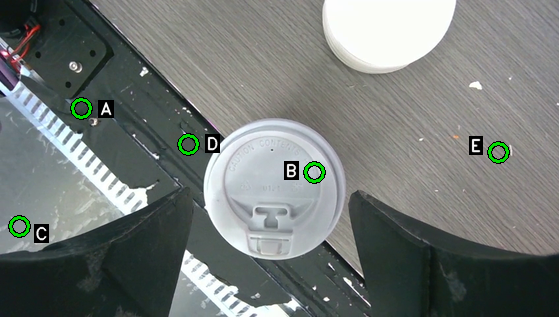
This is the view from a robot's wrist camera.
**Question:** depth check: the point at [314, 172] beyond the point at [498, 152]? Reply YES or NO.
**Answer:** NO

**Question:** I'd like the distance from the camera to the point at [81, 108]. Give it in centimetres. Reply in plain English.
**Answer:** The image puts the point at [81, 108] at a depth of 28.2 cm.

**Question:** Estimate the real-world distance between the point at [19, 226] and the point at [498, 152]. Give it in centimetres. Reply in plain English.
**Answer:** A straight line from the point at [19, 226] to the point at [498, 152] would be 48.7 cm long.

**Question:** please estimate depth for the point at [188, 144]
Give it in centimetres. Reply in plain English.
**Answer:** The range from the camera to the point at [188, 144] is 27.9 cm.

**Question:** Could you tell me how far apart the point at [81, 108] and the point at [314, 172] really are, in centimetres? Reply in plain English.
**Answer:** From the point at [81, 108] to the point at [314, 172] it is 25.5 cm.

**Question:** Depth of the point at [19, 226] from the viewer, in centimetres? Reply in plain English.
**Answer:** The image puts the point at [19, 226] at a depth of 30.8 cm.

